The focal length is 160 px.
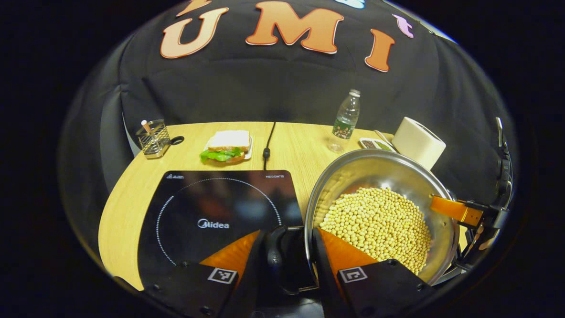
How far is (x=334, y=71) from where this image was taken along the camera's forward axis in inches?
21.09

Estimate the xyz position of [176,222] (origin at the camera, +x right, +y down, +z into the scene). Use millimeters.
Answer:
(-162, 106, 171)

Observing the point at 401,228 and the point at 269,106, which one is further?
the point at 269,106

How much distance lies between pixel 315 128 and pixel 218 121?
436 mm

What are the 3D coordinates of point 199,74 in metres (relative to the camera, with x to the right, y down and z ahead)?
(-0.344, -0.402, 0.473)

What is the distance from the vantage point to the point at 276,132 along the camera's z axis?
0.54 m

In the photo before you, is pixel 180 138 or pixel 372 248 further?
pixel 180 138

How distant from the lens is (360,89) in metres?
0.60

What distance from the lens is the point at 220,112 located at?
2.025 feet

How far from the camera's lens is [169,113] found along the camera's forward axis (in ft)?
1.89

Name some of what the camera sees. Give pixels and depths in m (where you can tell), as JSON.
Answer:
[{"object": "wire holder", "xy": [153, 137]}, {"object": "steel pot", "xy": [387, 173], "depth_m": 0.222}, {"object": "black cable", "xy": [266, 149]}, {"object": "black side handle", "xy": [277, 254], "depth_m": 0.096}, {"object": "black induction cooktop", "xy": [210, 202], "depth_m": 0.215}, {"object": "water bottle", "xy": [345, 120]}]

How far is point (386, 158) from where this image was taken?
210mm

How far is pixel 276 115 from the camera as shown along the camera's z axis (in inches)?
26.24

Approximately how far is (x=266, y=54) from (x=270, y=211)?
0.61 meters

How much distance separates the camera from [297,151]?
17.83 inches

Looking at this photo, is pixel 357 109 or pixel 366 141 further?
pixel 366 141

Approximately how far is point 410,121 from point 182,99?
99.1 cm

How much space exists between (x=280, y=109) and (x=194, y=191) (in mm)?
543
